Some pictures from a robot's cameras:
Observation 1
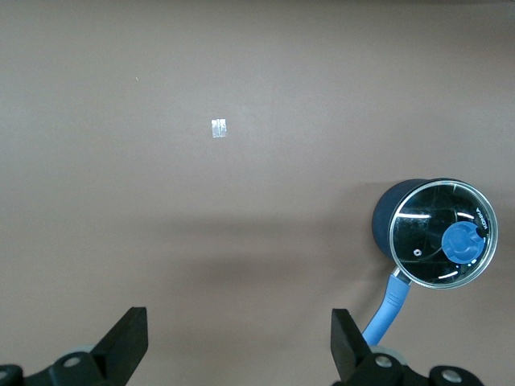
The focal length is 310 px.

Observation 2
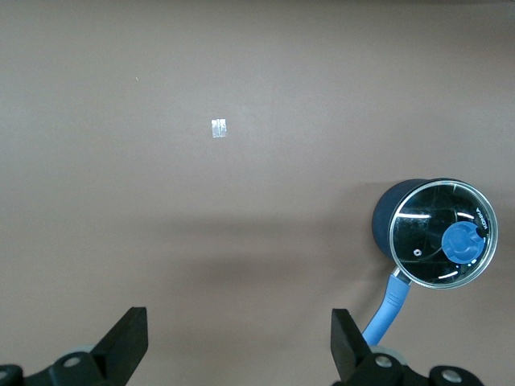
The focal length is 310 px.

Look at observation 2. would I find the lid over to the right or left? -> right
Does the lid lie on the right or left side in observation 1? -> right
